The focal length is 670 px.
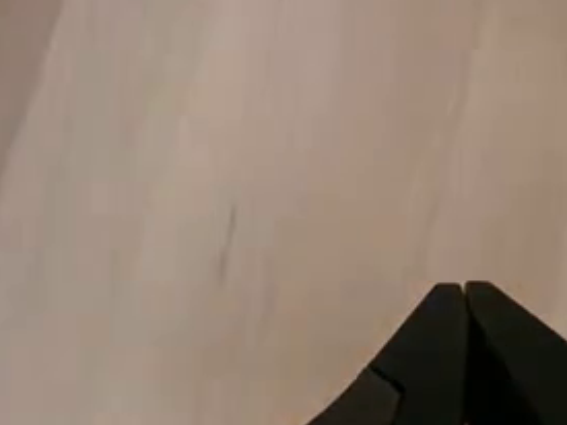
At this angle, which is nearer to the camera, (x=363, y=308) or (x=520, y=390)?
(x=520, y=390)

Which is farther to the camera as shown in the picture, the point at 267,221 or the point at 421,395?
the point at 267,221

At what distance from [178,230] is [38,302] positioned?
0.162 feet

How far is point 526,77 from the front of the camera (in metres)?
0.233

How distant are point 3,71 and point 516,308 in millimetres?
200

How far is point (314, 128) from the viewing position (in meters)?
0.232

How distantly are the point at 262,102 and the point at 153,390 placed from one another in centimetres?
10.2

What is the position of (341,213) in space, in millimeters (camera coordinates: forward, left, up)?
(230, -20, 0)

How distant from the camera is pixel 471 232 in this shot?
22.9 centimetres

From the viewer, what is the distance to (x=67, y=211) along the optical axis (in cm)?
23.0

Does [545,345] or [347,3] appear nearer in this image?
[545,345]

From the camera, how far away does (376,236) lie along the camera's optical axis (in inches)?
9.01

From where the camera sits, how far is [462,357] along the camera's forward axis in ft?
0.253

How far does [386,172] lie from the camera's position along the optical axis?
231 millimetres

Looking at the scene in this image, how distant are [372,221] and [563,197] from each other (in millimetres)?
70

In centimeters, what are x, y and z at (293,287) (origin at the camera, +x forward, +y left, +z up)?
(22.8, -0.4, -2.5)

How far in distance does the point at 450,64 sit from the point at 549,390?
185 millimetres

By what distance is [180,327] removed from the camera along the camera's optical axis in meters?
0.227

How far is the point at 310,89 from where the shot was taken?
233 mm

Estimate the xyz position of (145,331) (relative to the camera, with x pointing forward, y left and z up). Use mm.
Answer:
(227, 44, -39)

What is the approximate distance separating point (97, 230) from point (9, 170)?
0.035 meters
